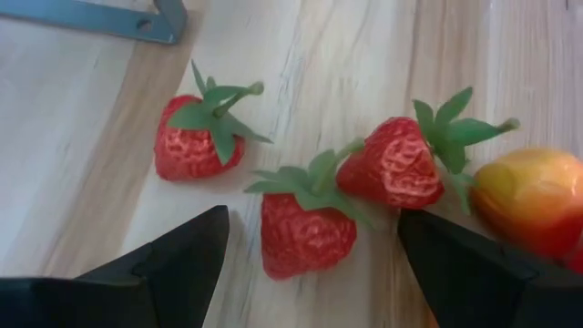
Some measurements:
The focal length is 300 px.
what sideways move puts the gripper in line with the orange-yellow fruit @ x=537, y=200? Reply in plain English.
With respect to the gripper tips, the lateral displacement of the orange-yellow fruit @ x=537, y=200 is 6.1 cm to the right.

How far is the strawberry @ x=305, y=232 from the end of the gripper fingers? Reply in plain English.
Straight-line range from the fingertips to the strawberry @ x=305, y=232: 2.5 cm.

